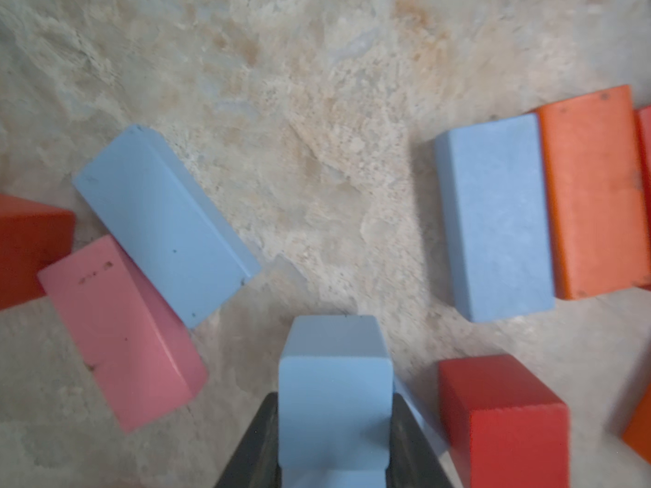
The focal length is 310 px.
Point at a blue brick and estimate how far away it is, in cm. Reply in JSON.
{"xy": [148, 200], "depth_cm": 9.8}
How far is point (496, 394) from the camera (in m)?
0.096
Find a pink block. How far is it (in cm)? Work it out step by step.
Pixel: (130, 335)
Opposite edges: (81, 249), (172, 410)
Size in the image = √((172 - 81)² + (410 - 249)²) = 185 px
Physical size ≈ 5.8 cm
Distance from the camera = focal length · physical size / size in the image = 310 · 5.8 / 185 = 9.7 cm
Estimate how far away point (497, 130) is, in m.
0.096
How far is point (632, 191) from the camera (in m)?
0.098
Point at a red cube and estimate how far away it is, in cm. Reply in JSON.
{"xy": [503, 414], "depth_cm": 9.0}
